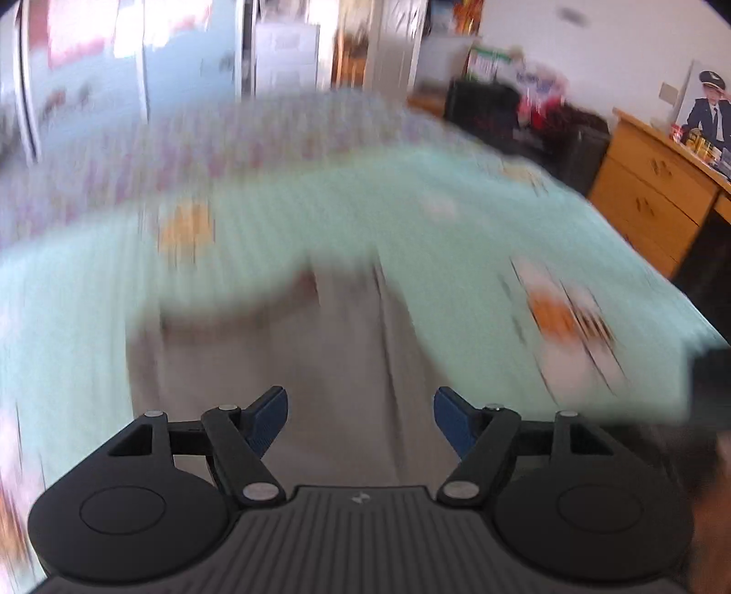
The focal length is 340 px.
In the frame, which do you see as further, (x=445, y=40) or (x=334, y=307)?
(x=445, y=40)

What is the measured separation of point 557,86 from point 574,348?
165.9 cm

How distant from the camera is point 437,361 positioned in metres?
0.27

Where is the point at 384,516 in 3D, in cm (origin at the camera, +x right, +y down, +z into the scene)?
(0.5, 3.7, 5.4)

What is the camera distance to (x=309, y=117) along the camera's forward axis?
73.3 centimetres

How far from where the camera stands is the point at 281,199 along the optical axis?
0.42 m

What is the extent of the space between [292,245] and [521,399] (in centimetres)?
27.0

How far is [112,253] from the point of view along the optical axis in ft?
1.08

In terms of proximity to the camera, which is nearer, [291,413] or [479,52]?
[291,413]

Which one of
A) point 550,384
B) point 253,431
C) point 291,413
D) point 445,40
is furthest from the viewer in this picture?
point 445,40

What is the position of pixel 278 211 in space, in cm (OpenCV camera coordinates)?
(-9.9, -12.2, 40.3)

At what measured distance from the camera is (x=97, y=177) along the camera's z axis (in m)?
0.49

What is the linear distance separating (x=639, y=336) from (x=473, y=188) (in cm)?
32.9

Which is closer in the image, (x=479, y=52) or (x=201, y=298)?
(x=201, y=298)

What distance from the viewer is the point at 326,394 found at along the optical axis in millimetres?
218

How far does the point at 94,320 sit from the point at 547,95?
181.5cm

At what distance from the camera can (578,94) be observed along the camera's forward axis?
3.845 feet

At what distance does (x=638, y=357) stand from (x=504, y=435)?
0.33 meters

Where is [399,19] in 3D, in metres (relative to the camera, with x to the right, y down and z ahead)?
(0.278, -2.022, 1.717)

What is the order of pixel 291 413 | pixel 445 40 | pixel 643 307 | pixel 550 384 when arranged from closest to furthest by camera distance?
pixel 291 413 → pixel 550 384 → pixel 643 307 → pixel 445 40

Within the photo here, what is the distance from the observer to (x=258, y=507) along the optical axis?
0.188ft

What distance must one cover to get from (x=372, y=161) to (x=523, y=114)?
46.77 inches

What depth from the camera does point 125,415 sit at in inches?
7.92
